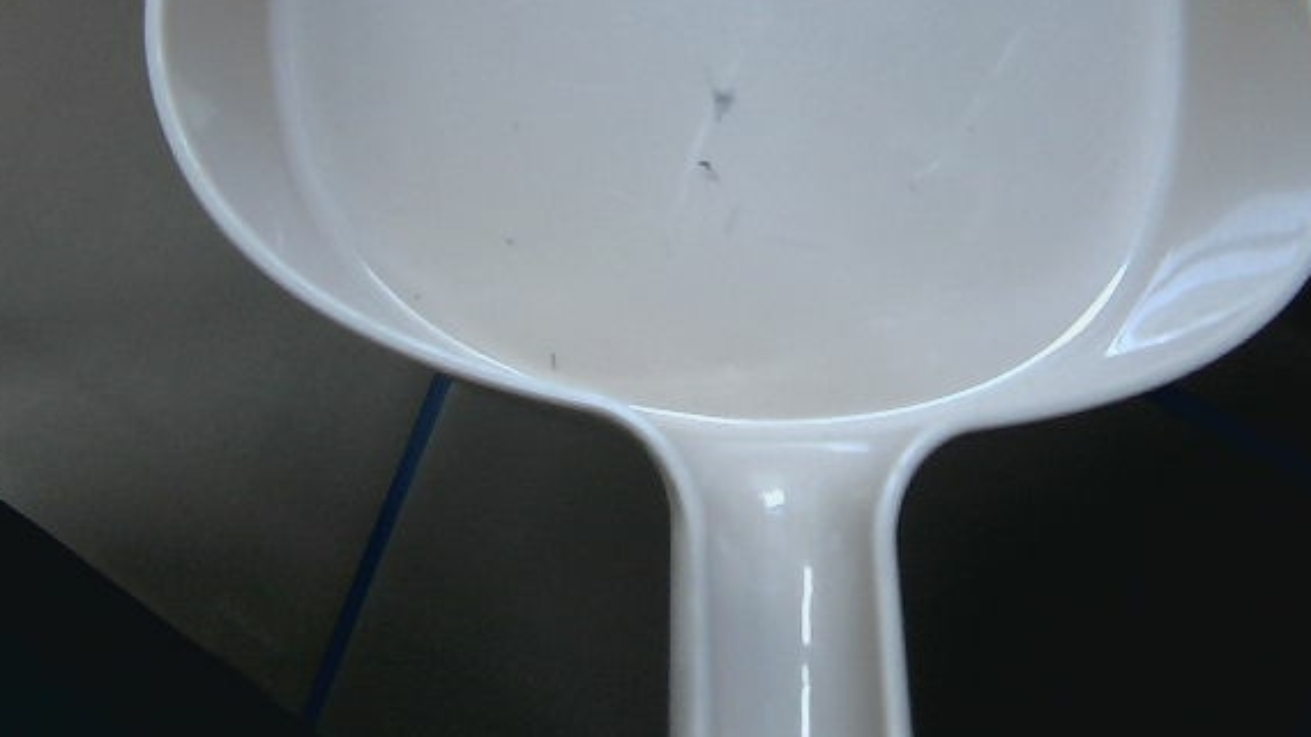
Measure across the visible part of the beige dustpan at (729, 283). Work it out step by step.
Physical size ≈ 17.6 cm
Opposite edges: (212, 219), (1234, 347)
Size in the image = √((1234 - 212)² + (347 - 219)²) = 1030 px
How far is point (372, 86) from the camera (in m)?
0.221
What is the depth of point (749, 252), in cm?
22.0
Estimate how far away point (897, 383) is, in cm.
20.4
